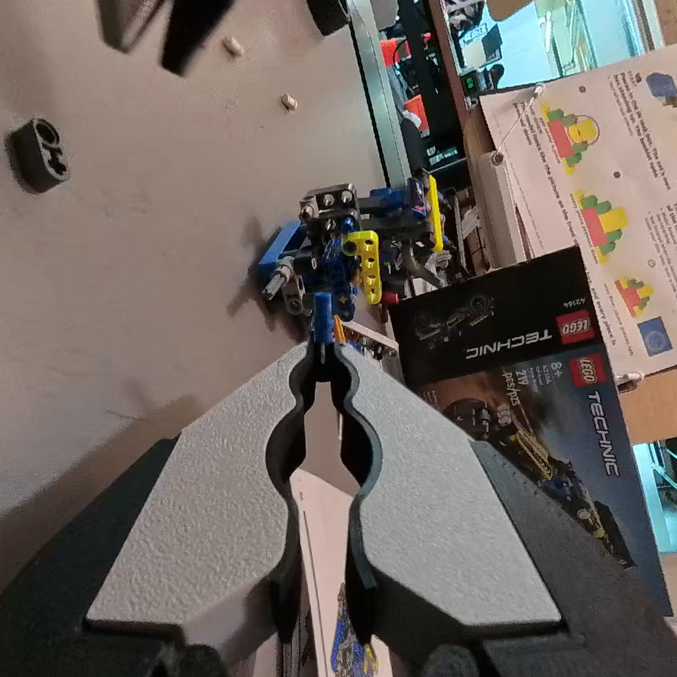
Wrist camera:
depth of the surface at (649,170) relative to the small blue pin seen at (324,315), how much more
a) 720 mm
b) 348 mm
c) 81 mm
d) 168 mm
b)
Which of the surface at (239,548) and the surface at (579,401) is at the front, depth-wise?
a) the surface at (579,401)
b) the surface at (239,548)
b)
The surface at (337,207) vs the surface at (572,625), which is nearer the lens?
a) the surface at (572,625)
b) the surface at (337,207)
a)
